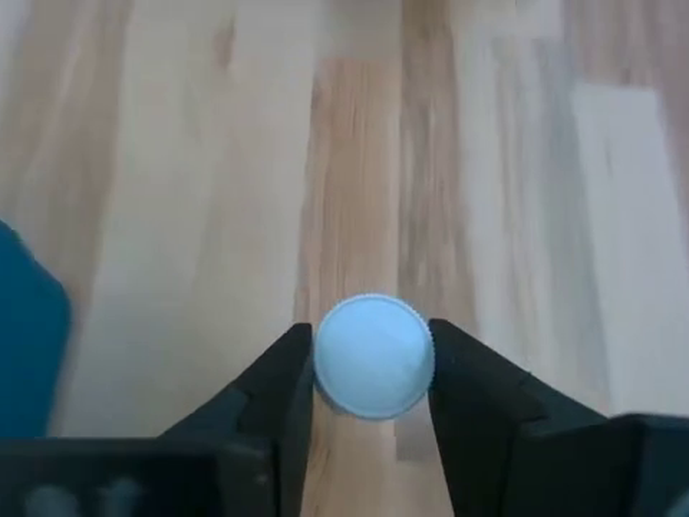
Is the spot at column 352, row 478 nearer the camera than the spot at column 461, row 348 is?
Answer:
No
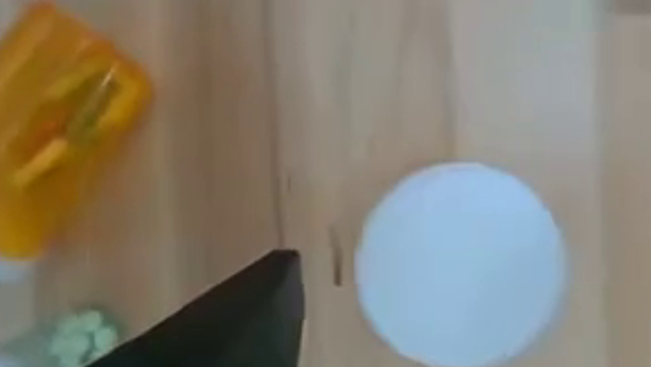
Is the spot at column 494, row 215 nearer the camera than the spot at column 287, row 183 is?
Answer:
Yes
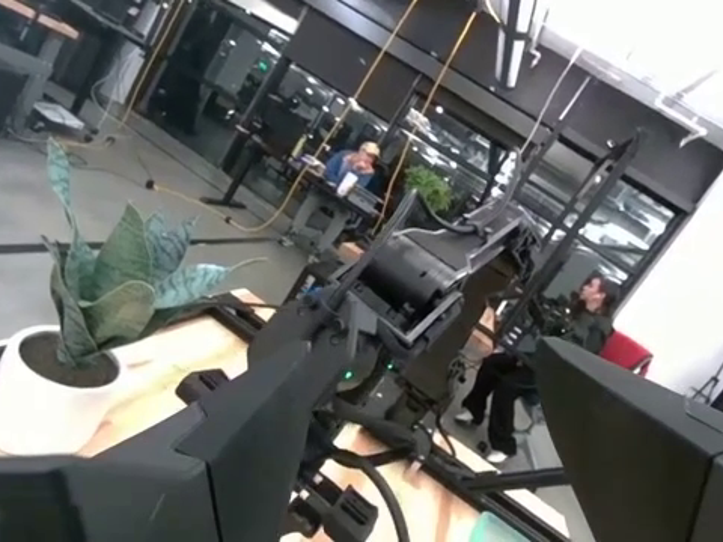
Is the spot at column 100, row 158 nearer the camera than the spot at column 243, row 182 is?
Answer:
Yes
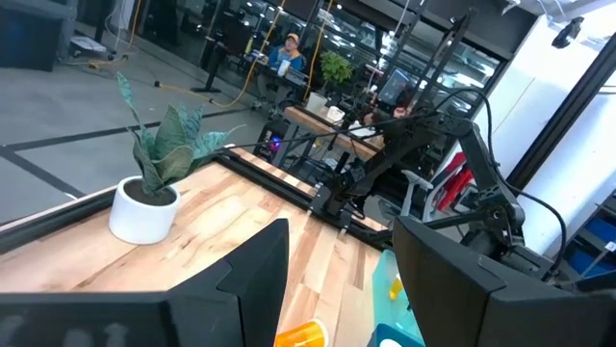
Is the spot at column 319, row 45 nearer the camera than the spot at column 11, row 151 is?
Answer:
No
